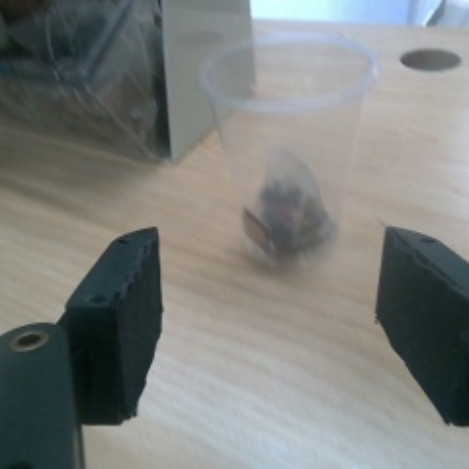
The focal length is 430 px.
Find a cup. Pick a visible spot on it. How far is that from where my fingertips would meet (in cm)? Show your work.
Where the fingertips would meet: pixel (267, 258), depth: about 11.2 cm
Cup: pixel (284, 83), depth: about 20.5 cm
Forward = object depth - fingertip depth = 20.5 - 11.2 = 9.3 cm
Right of the fingertips: about 1.6 cm
Down from the fingertips: about -7.9 cm
Distance = sqrt(forward^2 + right^2 + down^2) = sqrt(9.3^2 + 1.6^2 + (-7.9)^2) = 12.3 cm
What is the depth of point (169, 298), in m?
0.21
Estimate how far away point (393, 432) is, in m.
0.15
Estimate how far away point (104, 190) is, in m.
0.28
